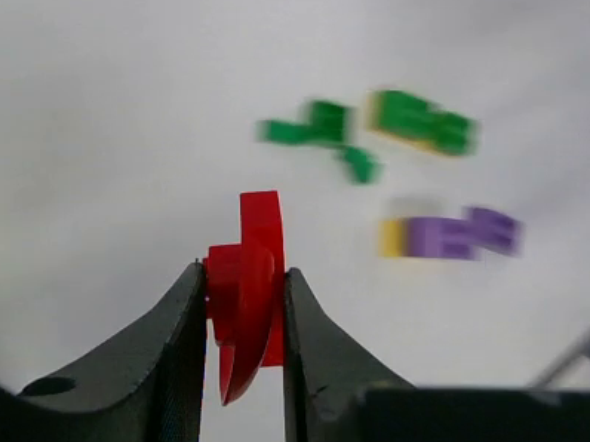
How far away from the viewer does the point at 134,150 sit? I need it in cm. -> 39.6cm.
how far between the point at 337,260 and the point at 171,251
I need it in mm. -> 139mm.
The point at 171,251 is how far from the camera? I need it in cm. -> 40.6cm.
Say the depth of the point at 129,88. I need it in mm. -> 397mm.
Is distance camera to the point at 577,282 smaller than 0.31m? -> Nope.
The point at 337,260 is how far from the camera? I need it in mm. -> 474mm.
